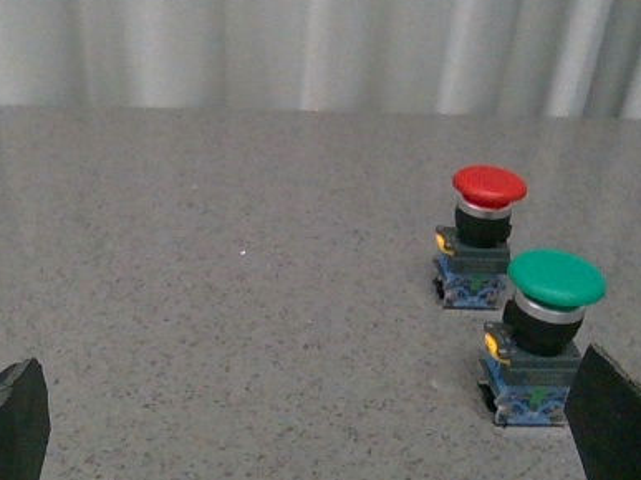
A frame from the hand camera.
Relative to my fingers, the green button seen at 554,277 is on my right.
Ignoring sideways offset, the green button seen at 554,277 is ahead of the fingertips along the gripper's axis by 143 millimetres.
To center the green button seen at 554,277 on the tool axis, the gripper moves 118 millimetres to the right and 80 millimetres down.
